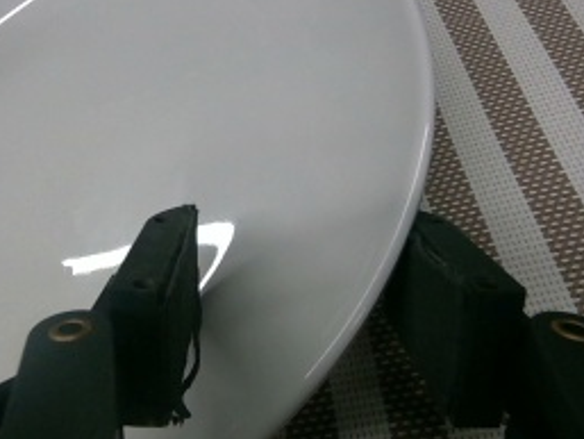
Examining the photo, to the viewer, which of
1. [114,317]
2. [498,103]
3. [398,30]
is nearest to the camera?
[114,317]

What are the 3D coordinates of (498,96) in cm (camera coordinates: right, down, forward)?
(5.8, -3.5, 14.4)

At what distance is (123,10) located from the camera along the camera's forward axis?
0.534 feet

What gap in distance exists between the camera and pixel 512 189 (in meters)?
0.130

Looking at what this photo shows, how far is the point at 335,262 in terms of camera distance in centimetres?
8.8

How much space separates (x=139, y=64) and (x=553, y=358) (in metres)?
0.135

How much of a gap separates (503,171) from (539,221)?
0.016 meters

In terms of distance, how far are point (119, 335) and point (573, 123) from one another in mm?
126

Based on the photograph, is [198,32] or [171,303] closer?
[171,303]

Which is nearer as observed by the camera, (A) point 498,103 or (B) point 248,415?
(B) point 248,415

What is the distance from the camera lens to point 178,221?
0.088m

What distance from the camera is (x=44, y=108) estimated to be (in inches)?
6.14

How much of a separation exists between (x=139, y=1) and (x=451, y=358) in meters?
0.149

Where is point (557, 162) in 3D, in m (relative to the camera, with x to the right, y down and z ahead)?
(0.067, -0.015, 0.131)

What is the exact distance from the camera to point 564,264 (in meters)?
0.119

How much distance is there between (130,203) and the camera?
123mm

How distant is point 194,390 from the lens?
3.29 inches

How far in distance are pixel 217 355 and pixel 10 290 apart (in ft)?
0.220

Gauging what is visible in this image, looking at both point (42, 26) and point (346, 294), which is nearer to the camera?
point (346, 294)

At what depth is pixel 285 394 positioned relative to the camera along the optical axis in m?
0.076

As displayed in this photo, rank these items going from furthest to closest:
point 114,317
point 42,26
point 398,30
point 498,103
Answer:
point 42,26 → point 498,103 → point 398,30 → point 114,317

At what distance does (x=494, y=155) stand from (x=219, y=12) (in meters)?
0.088

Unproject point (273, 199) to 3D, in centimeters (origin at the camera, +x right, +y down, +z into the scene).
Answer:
(-0.4, -0.4, 10.1)
